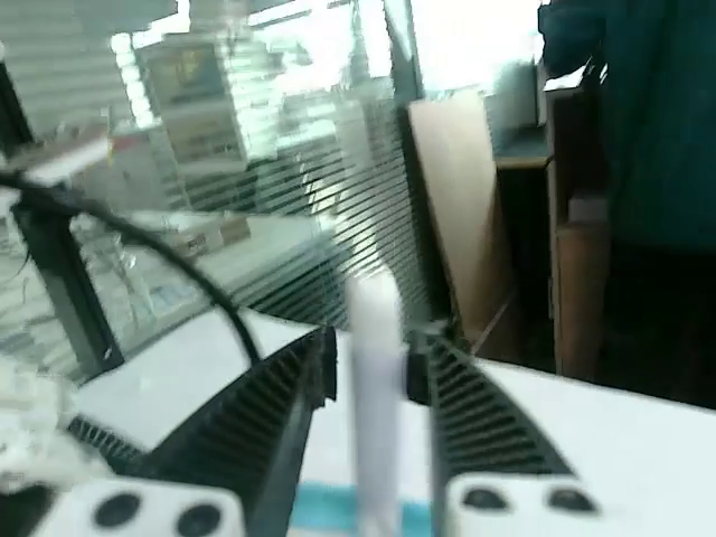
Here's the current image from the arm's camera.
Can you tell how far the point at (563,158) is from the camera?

1183 mm

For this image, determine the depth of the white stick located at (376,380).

135 mm

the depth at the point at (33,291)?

671 mm

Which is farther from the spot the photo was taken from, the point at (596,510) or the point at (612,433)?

The point at (612,433)

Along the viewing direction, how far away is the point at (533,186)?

1722 mm

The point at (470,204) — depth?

1521 mm

